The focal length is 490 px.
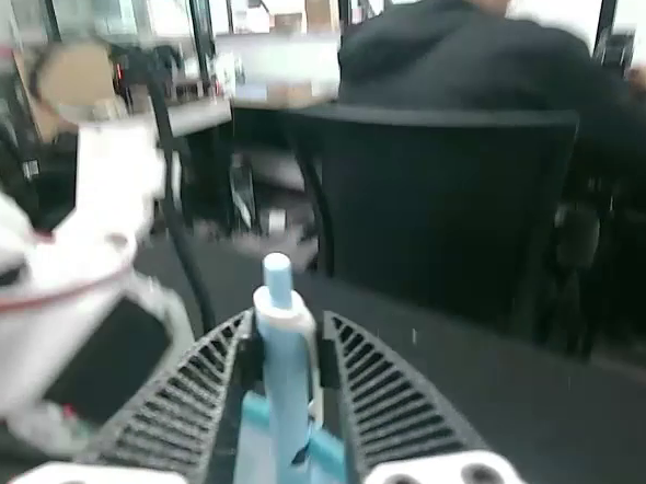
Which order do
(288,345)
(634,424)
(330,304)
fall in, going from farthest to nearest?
(330,304) > (634,424) > (288,345)

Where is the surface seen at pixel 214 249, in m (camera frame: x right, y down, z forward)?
(-0.148, 0.010, 0.674)

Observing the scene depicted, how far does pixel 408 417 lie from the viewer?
8.8cm

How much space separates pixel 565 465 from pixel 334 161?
46.2 cm

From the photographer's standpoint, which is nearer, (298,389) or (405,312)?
(298,389)

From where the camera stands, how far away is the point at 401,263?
724 mm

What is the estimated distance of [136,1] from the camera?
256.9 cm

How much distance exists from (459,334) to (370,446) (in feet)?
1.383

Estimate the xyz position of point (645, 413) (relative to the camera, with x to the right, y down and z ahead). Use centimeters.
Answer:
(25.6, 13.6, 38.7)

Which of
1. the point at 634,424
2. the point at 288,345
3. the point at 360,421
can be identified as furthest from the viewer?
the point at 634,424

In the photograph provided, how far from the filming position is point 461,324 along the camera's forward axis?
49.4cm

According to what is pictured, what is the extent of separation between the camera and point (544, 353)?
0.454 metres

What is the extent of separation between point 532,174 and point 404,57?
0.223 m

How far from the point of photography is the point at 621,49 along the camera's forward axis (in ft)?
3.295

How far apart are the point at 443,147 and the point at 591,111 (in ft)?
0.555

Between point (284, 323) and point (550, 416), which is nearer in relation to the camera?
point (284, 323)

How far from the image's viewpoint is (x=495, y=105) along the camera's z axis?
57.4 centimetres

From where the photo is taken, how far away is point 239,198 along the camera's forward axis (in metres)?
2.193

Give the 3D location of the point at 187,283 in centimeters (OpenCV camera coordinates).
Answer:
(-16.7, 5.1, 61.2)

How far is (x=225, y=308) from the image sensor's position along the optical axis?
548 mm

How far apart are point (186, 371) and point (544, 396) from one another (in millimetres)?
386

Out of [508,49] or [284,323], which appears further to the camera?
[508,49]

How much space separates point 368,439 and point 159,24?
2929 millimetres
